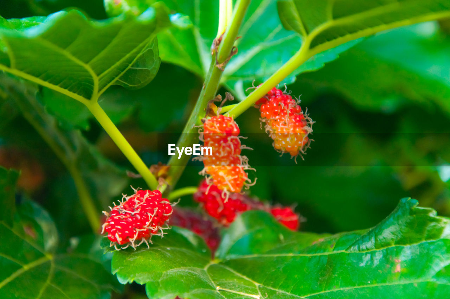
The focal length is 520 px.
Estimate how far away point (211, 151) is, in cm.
16.2
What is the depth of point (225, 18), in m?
0.18
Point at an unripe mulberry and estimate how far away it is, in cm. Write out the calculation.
Pixel: (223, 154)
Edges: (215, 115), (231, 191)
Size in the image = √((231 − 215)² + (191 − 115)²) = 78 px
Real size ≈ 2.4 cm
Depth = focal length × real size / size in the image = 520 × 2.4 / 78 = 16.0 cm
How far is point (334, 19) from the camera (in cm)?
16.6
